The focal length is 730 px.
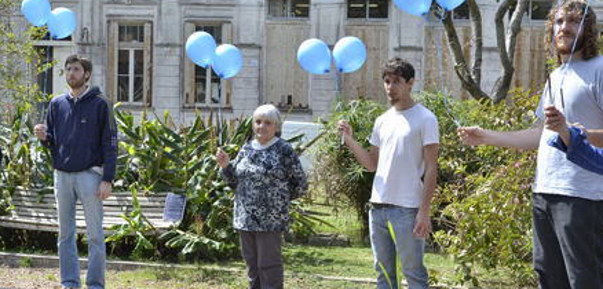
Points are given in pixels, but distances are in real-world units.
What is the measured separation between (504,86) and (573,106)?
28.3 feet

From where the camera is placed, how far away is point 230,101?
1845 cm

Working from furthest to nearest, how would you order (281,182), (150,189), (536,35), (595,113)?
1. (536,35)
2. (150,189)
3. (281,182)
4. (595,113)

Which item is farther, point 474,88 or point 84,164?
point 474,88

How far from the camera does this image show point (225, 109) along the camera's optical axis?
1819 cm

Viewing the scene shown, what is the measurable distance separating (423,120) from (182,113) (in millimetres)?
14722

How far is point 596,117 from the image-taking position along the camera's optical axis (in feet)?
11.0

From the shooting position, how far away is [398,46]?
17.9 metres

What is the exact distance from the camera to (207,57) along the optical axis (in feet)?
20.2

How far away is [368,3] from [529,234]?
528 inches

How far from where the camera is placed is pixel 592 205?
3.32 meters

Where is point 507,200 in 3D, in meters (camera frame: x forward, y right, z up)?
(5.33, 1.49, -0.40)

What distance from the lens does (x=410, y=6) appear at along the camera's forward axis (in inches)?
189

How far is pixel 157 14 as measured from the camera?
717 inches

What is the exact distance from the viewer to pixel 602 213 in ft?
11.0

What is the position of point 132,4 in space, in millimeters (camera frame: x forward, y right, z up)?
(18273, -4269, 3536)

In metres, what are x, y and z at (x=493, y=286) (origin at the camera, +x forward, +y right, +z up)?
(6.07, 1.58, -1.17)

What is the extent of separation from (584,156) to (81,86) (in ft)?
12.3

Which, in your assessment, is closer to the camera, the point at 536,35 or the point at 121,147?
the point at 121,147

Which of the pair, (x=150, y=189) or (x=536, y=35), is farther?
(x=536, y=35)

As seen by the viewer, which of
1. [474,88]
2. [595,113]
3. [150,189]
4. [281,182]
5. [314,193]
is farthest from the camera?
[474,88]

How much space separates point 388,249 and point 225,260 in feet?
8.94

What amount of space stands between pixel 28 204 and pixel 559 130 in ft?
18.8
